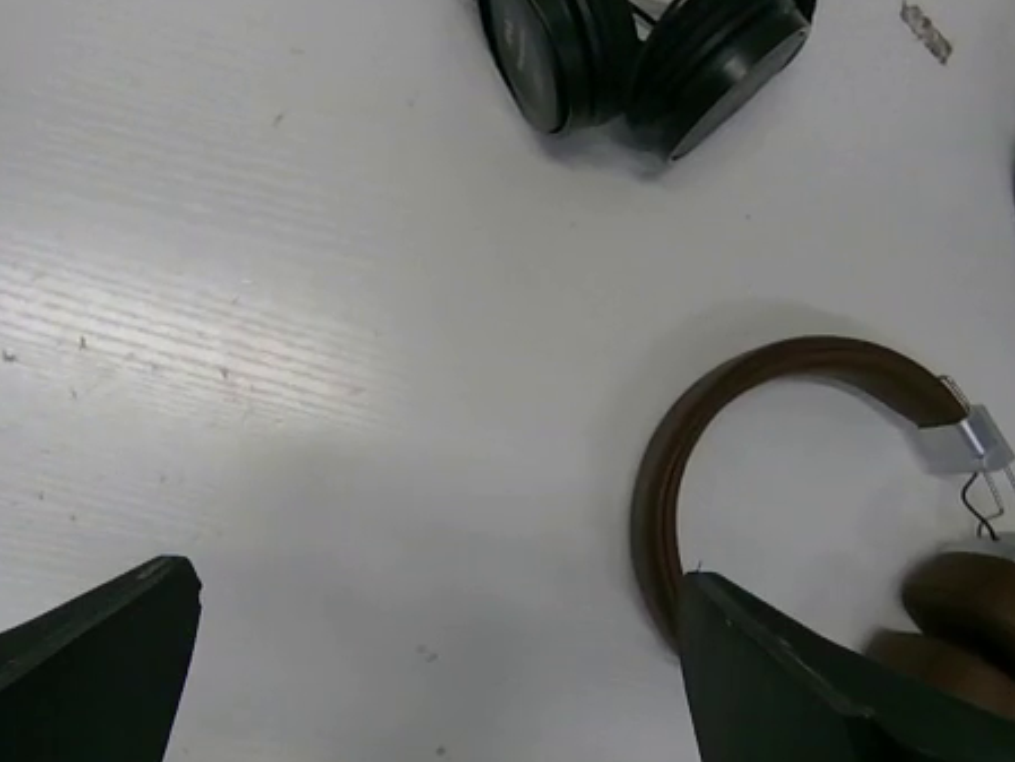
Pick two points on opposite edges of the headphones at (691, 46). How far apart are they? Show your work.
Real span ~ 11.3 cm
Opposite edges: (489, 46), (801, 46)
Span in pixels = 801 - 489 = 312 px
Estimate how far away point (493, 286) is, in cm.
34.9
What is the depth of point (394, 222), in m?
0.341
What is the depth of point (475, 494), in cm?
35.2
